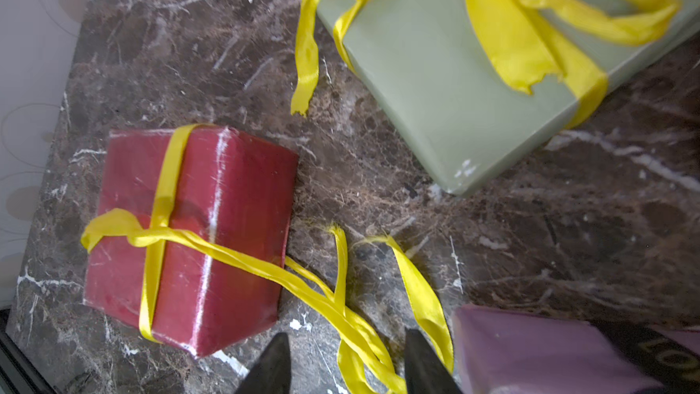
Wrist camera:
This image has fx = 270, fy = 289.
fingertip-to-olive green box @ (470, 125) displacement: right: 56 millimetres, then up: 60 millimetres, then forward: 59 millimetres
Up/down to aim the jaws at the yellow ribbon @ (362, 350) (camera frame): down
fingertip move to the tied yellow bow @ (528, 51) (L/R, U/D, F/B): right: 73 millimetres, then up: 88 millimetres, then forward: 58 millimetres
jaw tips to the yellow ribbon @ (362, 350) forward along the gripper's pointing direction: 46 millimetres
